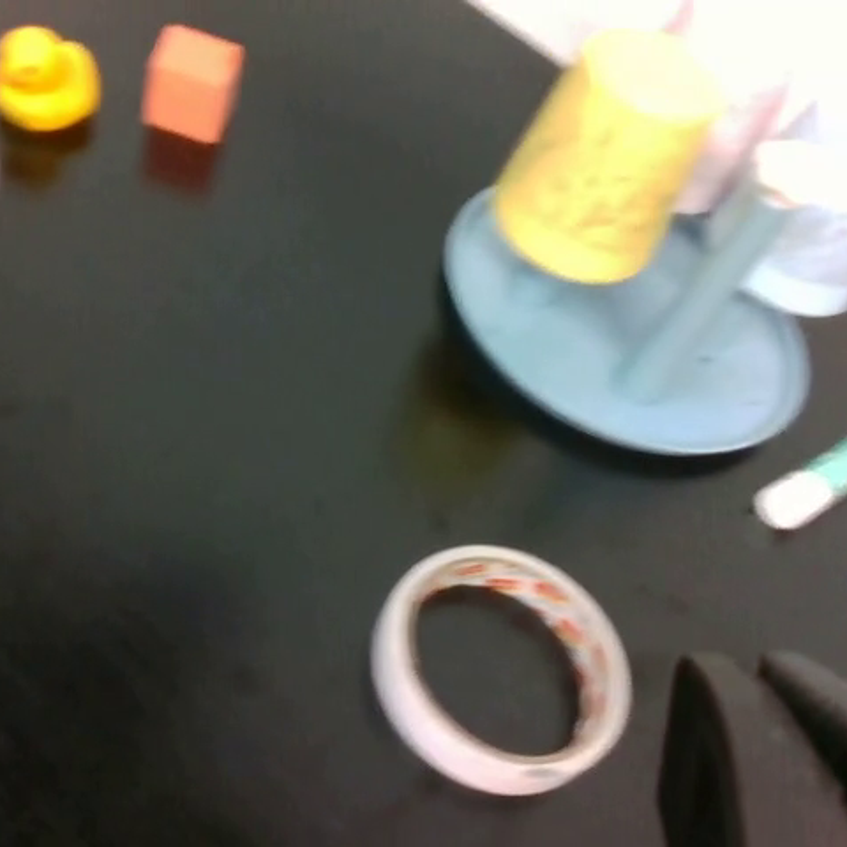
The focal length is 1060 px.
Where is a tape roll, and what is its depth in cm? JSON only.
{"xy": [516, 574], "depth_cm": 40.9}
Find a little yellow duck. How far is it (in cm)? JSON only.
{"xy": [41, 74], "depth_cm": 48.6}
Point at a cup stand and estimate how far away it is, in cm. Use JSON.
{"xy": [579, 348], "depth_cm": 50.3}
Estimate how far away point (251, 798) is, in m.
0.349
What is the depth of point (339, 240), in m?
0.508
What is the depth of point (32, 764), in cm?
33.8
